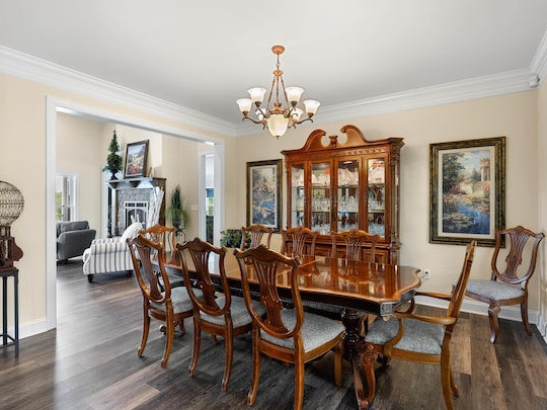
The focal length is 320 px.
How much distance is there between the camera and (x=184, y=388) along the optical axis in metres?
2.28

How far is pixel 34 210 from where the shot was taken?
322 cm

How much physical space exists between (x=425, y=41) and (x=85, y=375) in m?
3.84

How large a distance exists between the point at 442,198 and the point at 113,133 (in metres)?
7.70

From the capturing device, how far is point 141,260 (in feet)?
8.60

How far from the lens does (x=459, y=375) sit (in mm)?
2415

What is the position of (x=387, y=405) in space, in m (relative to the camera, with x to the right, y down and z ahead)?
(0.73, 1.28, 2.06)

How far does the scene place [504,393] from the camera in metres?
2.18

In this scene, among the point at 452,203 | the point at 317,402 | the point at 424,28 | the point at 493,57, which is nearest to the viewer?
the point at 317,402

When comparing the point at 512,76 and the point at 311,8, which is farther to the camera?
the point at 512,76

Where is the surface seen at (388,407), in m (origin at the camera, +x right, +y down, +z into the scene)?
(0.73, 1.28, 2.04)

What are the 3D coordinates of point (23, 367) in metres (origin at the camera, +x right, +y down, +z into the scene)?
(-1.96, 1.28, 2.57)

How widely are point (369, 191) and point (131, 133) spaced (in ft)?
20.6

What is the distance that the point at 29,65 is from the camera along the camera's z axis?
3.12 meters

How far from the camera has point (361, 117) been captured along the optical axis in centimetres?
448

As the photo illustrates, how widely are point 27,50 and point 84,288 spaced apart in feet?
11.1

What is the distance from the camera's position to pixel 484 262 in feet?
12.0

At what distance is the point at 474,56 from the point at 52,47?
12.7ft

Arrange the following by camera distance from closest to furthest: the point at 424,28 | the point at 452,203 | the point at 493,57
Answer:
the point at 424,28 → the point at 493,57 → the point at 452,203

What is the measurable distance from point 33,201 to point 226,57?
2.37 m

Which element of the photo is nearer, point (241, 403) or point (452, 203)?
point (241, 403)

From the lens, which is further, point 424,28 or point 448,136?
point 448,136

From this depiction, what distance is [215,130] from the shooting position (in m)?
5.32
